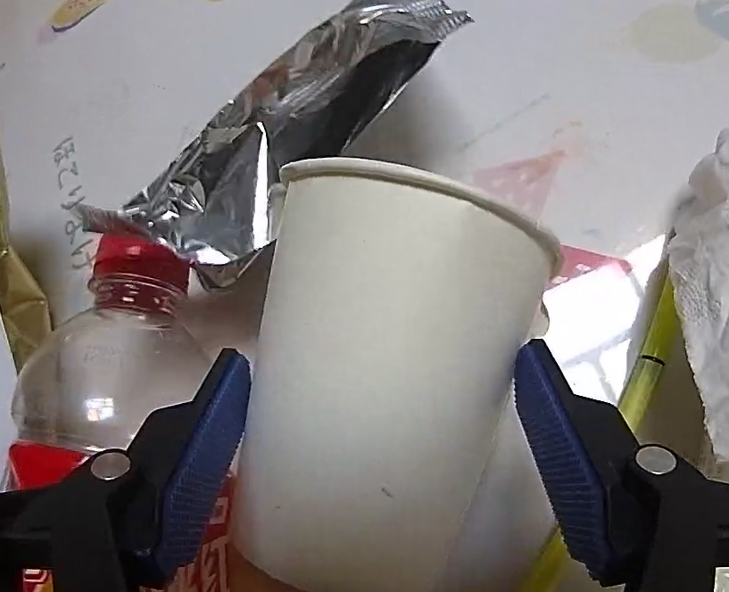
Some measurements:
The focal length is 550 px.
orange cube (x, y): not in this picture
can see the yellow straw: yes
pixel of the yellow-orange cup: yellow-orange cup not found
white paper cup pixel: x=385, y=336
